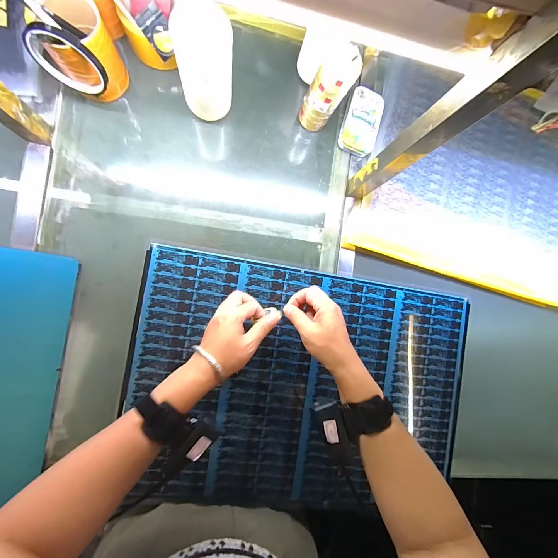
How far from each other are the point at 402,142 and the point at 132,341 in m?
0.478

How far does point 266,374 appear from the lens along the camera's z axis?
47.9cm

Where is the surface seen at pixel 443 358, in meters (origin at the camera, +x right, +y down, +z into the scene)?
(0.322, 0.154, 0.547)

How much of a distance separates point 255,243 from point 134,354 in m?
0.262

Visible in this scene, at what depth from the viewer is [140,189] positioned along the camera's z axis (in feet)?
1.495

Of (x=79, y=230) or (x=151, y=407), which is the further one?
(x=79, y=230)

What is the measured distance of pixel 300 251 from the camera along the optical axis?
501mm

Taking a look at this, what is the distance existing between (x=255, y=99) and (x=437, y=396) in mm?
640

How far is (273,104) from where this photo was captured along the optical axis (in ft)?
1.616

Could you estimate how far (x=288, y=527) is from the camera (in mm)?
452

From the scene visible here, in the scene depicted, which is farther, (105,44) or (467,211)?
(467,211)

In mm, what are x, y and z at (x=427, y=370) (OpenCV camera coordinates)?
(284, 176, 537)

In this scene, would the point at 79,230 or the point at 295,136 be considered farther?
the point at 295,136

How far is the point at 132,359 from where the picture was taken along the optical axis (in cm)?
43.8

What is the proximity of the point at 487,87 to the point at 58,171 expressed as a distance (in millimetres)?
547

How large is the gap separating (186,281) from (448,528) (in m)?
0.442

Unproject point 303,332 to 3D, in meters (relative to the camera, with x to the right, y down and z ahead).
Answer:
(0.032, 0.072, 0.376)

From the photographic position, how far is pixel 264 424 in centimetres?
47.6

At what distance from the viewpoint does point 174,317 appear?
451mm

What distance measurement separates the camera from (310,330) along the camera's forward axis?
1.217 feet

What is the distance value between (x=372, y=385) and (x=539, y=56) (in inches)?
13.22

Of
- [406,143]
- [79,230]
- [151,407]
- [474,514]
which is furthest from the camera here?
[474,514]

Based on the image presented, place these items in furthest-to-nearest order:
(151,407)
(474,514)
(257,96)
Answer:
1. (474,514)
2. (257,96)
3. (151,407)
